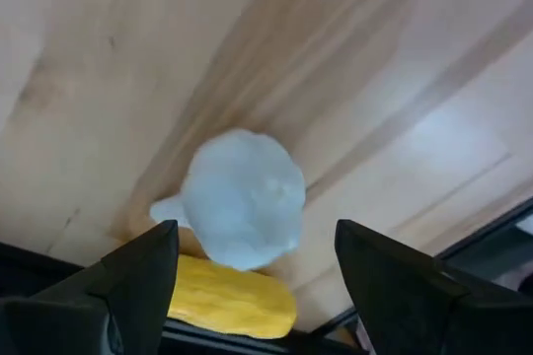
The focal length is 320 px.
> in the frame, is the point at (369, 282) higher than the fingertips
No.
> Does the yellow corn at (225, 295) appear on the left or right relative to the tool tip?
Looks like left.
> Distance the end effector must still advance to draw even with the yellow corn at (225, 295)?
Close to 0.052 meters.
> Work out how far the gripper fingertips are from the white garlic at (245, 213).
0.014 meters.
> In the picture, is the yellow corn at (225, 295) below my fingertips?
Yes.
